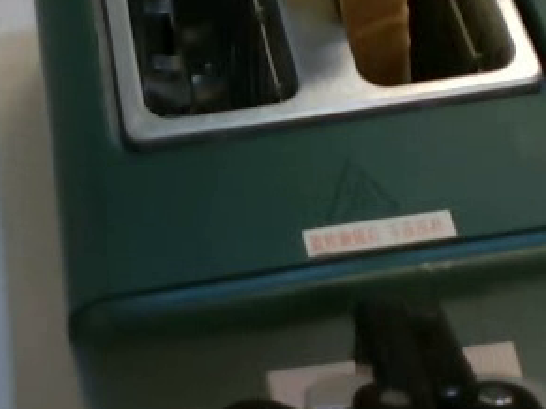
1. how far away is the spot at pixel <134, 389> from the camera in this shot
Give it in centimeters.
The spot at pixel <134, 389> sits about 24.2 cm away.
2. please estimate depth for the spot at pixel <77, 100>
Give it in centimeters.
Somewhere near 25.2 cm.
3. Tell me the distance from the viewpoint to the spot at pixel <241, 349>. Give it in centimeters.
Somewhere near 23.5 cm.
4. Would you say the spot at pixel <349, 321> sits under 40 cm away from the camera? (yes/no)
Yes
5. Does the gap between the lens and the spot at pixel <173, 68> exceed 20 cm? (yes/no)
Yes
